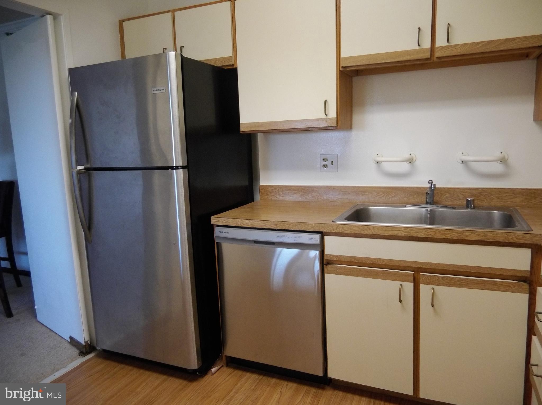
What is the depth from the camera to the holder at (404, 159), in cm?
225.3
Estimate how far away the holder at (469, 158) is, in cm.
206.2
